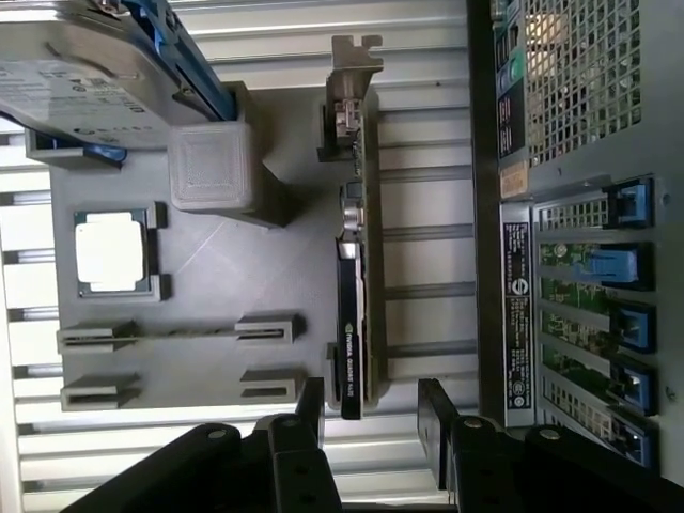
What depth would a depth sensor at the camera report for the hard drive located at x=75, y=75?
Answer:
0.164m.
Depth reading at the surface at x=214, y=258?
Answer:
0.276m.
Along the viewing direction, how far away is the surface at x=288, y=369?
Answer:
0.281m.
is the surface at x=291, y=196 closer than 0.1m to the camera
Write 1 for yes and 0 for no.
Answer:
0
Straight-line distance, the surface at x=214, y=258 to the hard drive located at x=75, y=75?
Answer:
0.134m.
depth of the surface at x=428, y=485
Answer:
0.291m.
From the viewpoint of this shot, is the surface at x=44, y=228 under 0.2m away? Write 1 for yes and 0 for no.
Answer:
0
